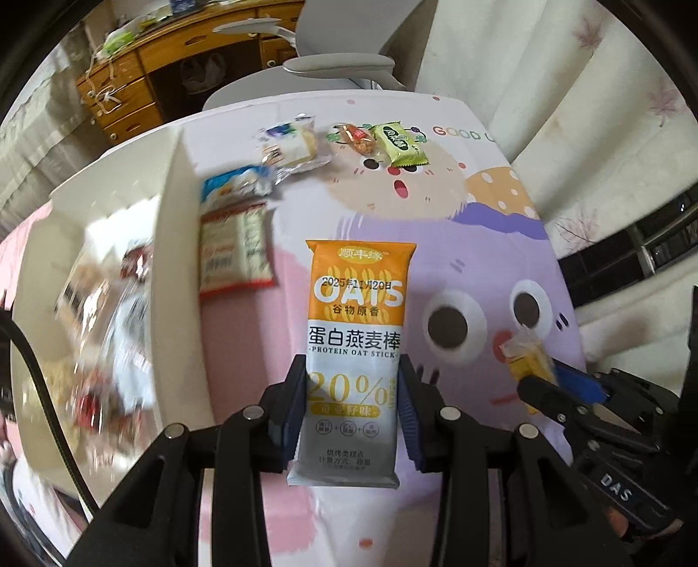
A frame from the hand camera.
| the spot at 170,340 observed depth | 143 mm |
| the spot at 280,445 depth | 70 mm |
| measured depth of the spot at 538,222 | 278 mm |
